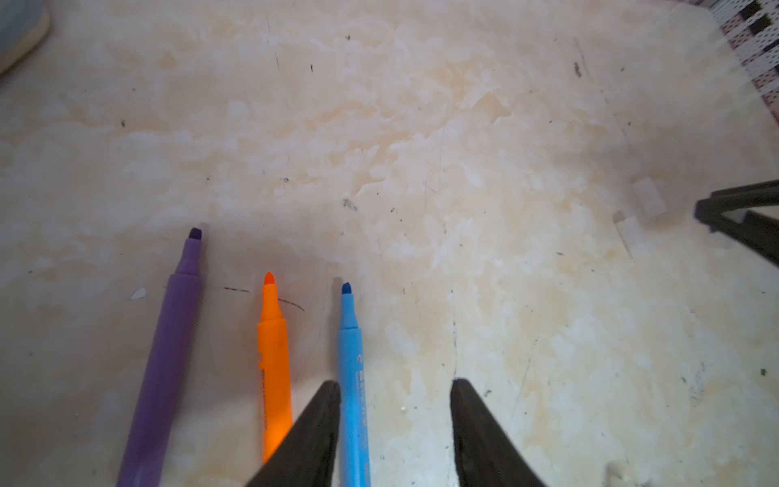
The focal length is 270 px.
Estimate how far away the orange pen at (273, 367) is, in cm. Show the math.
Physical size ≈ 1.5 cm
Opposite edges: (259, 368), (289, 367)
Size in the image = sqrt((289 - 259)^2 + (368 - 367)^2) = 30 px
Distance from the camera = focal length * physical size / size in the image = 270 * 1.5 / 30 = 13.5 cm
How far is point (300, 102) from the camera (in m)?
0.21
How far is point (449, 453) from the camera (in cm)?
16.7
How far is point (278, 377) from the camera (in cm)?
14.2
